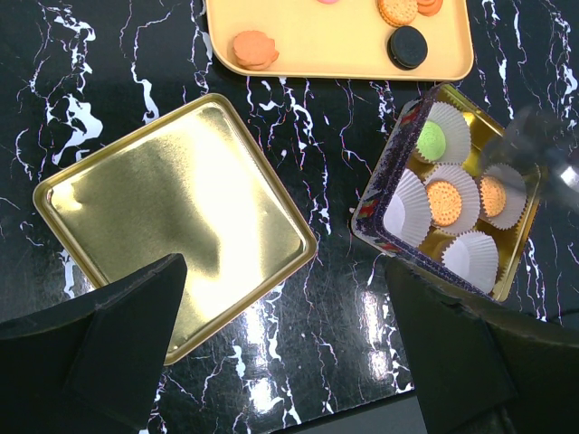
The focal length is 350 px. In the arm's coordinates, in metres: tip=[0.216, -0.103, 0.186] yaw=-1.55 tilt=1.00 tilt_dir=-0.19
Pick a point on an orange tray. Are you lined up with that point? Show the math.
Orange tray: pixel (343, 45)
Spot straight below the gripper: (224, 260)
Error right in the picture ~ 0.115 m
Error up in the picture ~ 0.225 m
Picture right, in the arm's axes = (cos(yaw), sin(yaw)) = (cos(-1.55), sin(-1.55)) = (0.021, -1.000)
Picture up, in the arm's axes = (-sin(yaw), cos(yaw)) = (1.000, 0.021)
Move = error right * picture right + error up * picture up = 0.115 * (0.021, -1.000) + 0.225 * (1.000, 0.021) = (0.227, -0.110) m
Target = tip + move = (0.216, -0.103) + (0.227, -0.110) = (0.443, -0.213) m
Distance to move = sqrt(0.227**2 + (-0.110)**2) = 0.252 m
Lined up (within 0.02 m)? 0.252 >= 0.02, so no
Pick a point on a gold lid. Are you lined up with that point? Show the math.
Gold lid: pixel (172, 217)
Spot straight below the gripper: (224, 260)
Error right in the picture ~ -0.046 m
Error up in the picture ~ 0.035 m
Picture right, in the arm's axes = (cos(yaw), sin(yaw)) = (cos(-1.55), sin(-1.55)) = (0.021, -1.000)
Picture up, in the arm's axes = (-sin(yaw), cos(yaw)) = (1.000, 0.021)
Move = error right * picture right + error up * picture up = -0.046 * (0.021, -1.000) + 0.035 * (1.000, 0.021) = (0.034, 0.047) m
Target = tip + move = (0.216, -0.103) + (0.034, 0.047) = (0.250, -0.056) m
Distance to move = sqrt(0.034**2 + 0.047**2) = 0.058 m
Lined up (within 0.02 m)? 0.058 >= 0.02, so no
